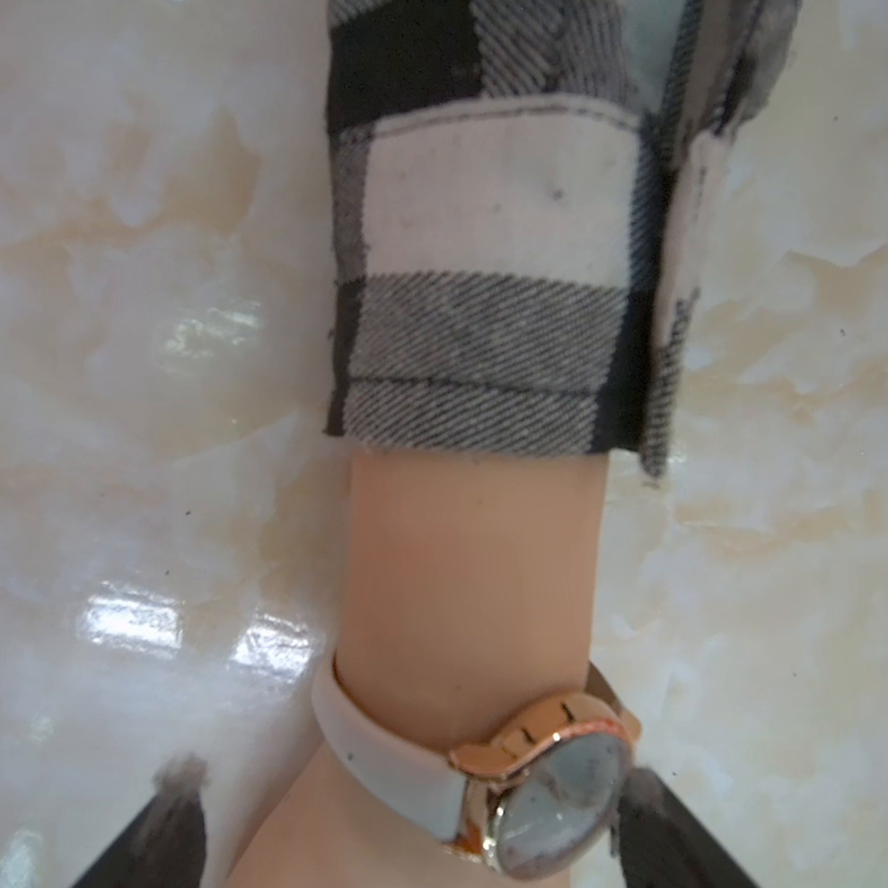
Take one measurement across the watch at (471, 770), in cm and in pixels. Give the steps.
Physical span ≈ 4.6 cm
Opposite edges: (345, 767), (627, 774)
Apparent span = √((627 - 345)² + (774 - 767)²) = 282 px
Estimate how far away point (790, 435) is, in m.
0.147
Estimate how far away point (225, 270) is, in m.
0.118
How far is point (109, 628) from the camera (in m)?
0.127
